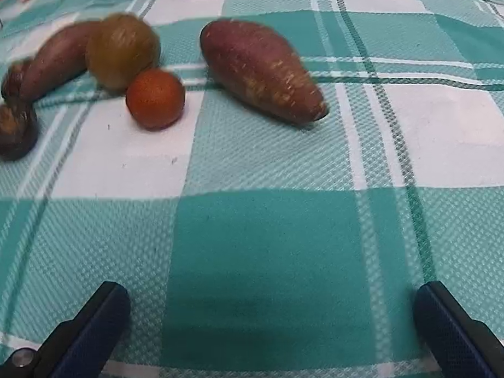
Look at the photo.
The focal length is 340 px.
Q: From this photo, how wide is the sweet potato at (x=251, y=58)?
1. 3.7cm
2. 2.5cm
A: 1
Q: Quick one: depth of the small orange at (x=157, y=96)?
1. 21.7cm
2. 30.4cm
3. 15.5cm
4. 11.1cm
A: 3
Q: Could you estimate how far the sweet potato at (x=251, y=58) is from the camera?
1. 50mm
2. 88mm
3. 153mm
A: 3
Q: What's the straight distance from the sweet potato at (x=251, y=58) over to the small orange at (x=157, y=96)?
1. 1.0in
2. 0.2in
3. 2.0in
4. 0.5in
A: 3
